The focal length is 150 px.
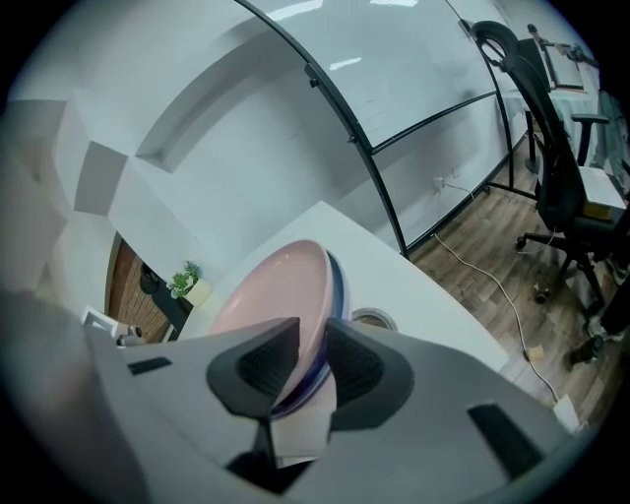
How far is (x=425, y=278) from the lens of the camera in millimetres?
142

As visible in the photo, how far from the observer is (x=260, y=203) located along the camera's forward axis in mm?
710

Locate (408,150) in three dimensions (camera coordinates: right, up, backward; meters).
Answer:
(0.539, 0.562, -0.680)

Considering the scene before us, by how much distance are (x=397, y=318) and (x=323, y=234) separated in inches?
10.00

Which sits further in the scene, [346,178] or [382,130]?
[346,178]

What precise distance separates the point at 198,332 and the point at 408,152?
127.0 cm

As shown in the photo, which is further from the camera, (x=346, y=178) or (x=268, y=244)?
(x=346, y=178)

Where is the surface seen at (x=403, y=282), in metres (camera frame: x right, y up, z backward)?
(0.103, -0.040, -0.156)

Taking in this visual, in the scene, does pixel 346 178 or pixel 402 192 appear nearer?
pixel 346 178

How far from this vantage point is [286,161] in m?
0.644

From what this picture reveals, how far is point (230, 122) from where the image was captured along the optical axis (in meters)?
0.513

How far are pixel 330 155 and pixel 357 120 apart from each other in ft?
1.054

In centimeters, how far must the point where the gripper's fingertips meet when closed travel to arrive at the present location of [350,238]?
20.1

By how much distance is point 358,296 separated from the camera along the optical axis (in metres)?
0.178

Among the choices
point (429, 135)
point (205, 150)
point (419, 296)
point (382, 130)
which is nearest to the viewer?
point (419, 296)

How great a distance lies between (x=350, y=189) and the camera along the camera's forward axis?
748mm

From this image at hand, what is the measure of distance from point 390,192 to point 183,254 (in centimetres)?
113.1

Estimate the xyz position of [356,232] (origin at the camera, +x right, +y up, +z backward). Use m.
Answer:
(0.083, 0.029, -0.281)

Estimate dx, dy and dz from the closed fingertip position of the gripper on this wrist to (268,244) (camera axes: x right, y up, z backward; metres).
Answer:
(-0.170, 0.066, -0.457)

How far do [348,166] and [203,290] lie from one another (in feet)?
2.984

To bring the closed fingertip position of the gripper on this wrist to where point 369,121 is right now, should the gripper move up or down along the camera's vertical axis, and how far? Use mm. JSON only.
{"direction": "up", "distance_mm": 435}

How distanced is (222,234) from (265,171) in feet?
1.340

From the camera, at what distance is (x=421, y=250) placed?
39.83 inches

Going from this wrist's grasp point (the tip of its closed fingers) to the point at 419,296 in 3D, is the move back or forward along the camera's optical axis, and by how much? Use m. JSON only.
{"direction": "forward", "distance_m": 0.025}

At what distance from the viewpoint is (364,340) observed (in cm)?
7.2

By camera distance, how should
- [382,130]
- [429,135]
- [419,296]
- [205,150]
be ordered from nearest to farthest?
1. [419,296]
2. [382,130]
3. [205,150]
4. [429,135]

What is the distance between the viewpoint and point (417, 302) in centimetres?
12.9
